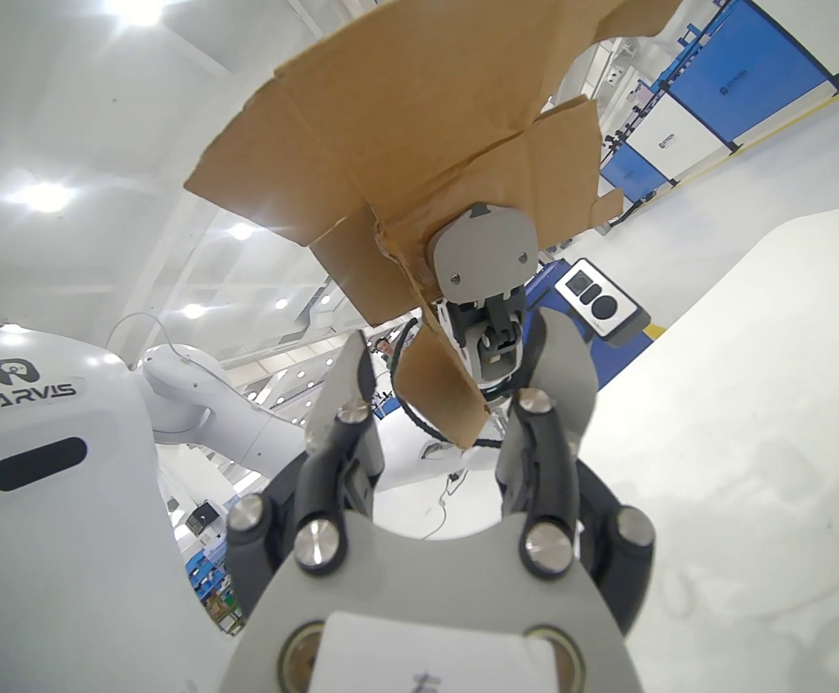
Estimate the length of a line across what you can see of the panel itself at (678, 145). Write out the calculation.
Real size ~ 84.0 cm
Opposite edges: (646, 116), (697, 162)
Size in pixels = sqrt((697 - 646)**2 + (162 - 116)**2) = 69 px
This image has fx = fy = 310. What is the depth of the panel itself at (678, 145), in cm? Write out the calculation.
Distance = focal length * real size / size in pixels = 310 * 84.0 / 69 = 377.4 cm
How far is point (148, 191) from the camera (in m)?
3.42
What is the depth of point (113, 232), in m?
3.34
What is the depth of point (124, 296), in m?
3.76
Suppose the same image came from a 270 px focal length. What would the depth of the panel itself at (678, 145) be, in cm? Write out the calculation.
Distance = focal length * real size / size in pixels = 270 * 84.0 / 69 = 328.7 cm
